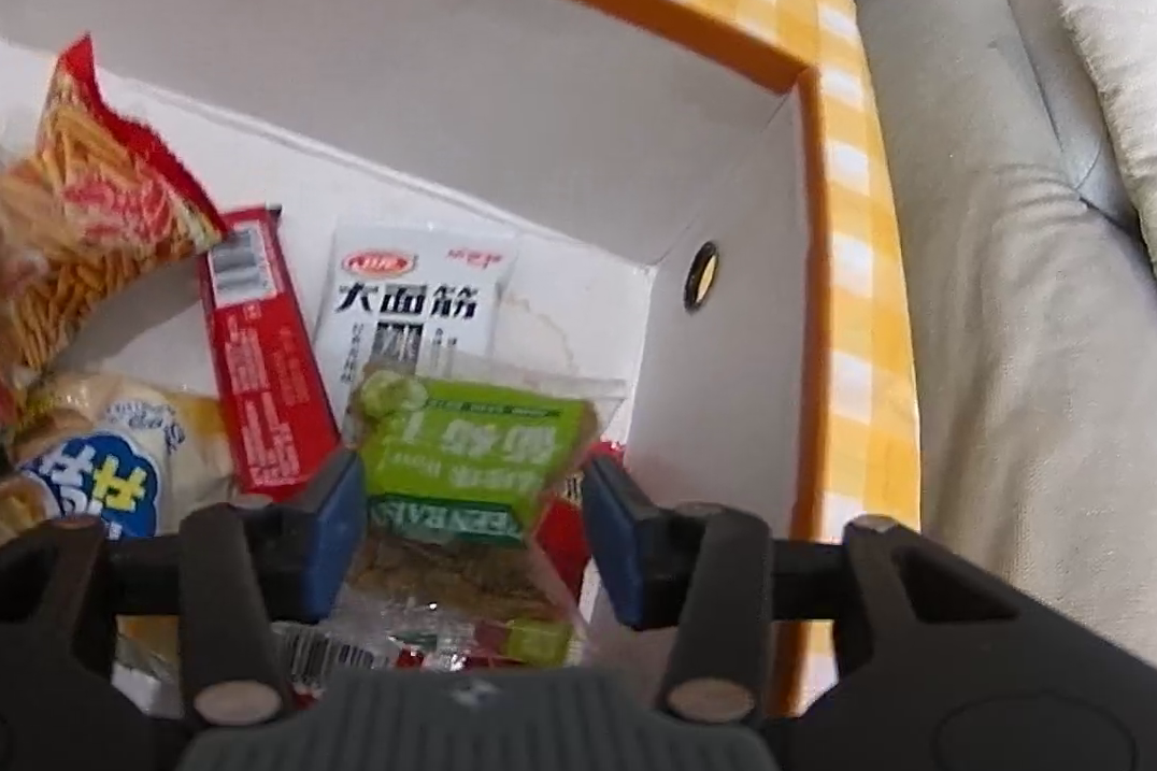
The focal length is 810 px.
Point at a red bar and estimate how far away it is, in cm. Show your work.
Location: (263, 353)
Edge pixels: (212, 363), (309, 343)
Apparent size = √((309 - 212)² + (363 - 343)²) = 99 px
Real size ≈ 2.7 cm
Distance = focal length · real size / apparent size = 810 · 2.7 / 99 = 22.1 cm
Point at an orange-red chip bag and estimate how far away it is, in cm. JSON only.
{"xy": [91, 234], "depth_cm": 19.4}
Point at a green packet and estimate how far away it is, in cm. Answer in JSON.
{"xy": [479, 460], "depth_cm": 17.8}
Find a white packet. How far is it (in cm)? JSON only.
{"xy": [414, 299], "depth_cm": 24.3}
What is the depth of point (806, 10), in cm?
43.0
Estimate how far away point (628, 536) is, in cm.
9.8
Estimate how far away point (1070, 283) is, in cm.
41.2
